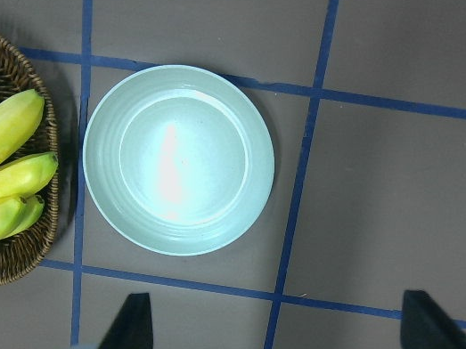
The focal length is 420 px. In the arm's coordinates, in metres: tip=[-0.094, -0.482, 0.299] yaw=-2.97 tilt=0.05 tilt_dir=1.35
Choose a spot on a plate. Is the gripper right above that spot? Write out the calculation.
Plate: at (178, 156)
Spot straight below the gripper: (268, 168)
Gap right in the image ~ -0.094 m
Gap up in the image ~ 0.012 m
Image right, in the arm's axes = (cos(yaw), sin(yaw)) = (cos(-2.97), sin(-2.97)) = (-0.985, -0.171)
Image up, in the arm's axes = (-sin(yaw), cos(yaw)) = (0.171, -0.985)
Move = gap right * image right + gap up * image up = -0.094 * (-0.985, -0.171) + 0.012 * (0.171, -0.985) = (0.095, 0.004) m
Goal = tip + move = (-0.094, -0.482) + (0.095, 0.004) = (0.001, -0.478) m
Length of the move = sqrt(0.095**2 + 0.004**2) = 0.095 m
Lined up (within 0.02 m)? 0.095 >= 0.02, so no
